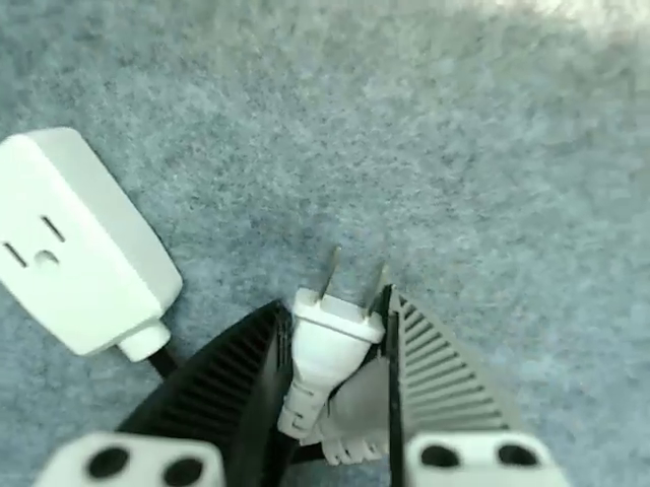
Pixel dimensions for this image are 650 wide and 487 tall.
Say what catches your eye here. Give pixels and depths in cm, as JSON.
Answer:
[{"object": "white two-prong plug", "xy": [325, 340], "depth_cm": 11.1}, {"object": "white outlet block", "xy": [76, 244], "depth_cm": 9.5}]

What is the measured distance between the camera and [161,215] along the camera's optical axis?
10.7cm

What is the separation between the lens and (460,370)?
0.10 metres

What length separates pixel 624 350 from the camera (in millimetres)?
117

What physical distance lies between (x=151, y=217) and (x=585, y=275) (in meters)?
0.10

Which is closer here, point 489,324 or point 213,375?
point 213,375

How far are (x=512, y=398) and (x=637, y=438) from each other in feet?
0.13

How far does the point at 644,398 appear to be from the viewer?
0.12 metres

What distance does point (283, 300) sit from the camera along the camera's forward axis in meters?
0.12

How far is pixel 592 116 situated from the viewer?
0.10 metres

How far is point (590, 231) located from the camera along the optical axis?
0.10 meters

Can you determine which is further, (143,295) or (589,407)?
(589,407)

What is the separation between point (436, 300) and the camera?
114mm

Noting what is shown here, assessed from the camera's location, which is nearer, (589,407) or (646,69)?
(646,69)

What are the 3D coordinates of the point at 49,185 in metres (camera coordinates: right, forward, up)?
(-0.054, 0.090, 0.012)

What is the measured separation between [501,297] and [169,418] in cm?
7.9

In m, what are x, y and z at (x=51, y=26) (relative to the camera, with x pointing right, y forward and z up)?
(-0.055, 0.092, 0.044)

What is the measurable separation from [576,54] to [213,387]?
98 mm
